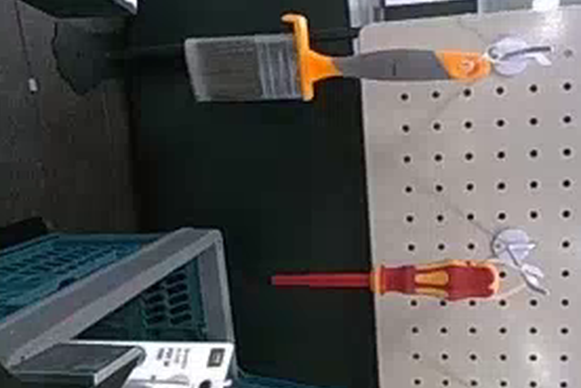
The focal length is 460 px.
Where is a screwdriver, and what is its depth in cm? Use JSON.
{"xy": [453, 279], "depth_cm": 35.8}
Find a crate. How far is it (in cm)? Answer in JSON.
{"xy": [32, 268], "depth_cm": 31.2}
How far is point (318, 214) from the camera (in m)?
0.480
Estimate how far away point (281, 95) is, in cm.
36.2
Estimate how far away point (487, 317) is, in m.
0.451
